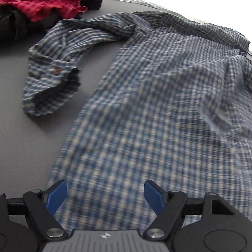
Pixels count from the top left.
In this picture, how far from the camera is point (x=199, y=110)? Use a full sentence.

Point (x=199, y=110) is at a depth of 258 mm.

In this picture, how far from the camera is point (x=62, y=213)? Use a full sentence.

Point (x=62, y=213) is at a depth of 159 mm.

In this picture, how far from the camera is point (x=44, y=95)? Use a full sentence.

Point (x=44, y=95) is at a depth of 206 mm.

In this picture, how far from the camera is point (x=191, y=149)? Use a full sentence.

Point (x=191, y=149) is at a depth of 237 mm.

In this picture, how far from the camera is point (x=192, y=152)? Use a full sentence.

Point (x=192, y=152) is at a depth of 235 mm.

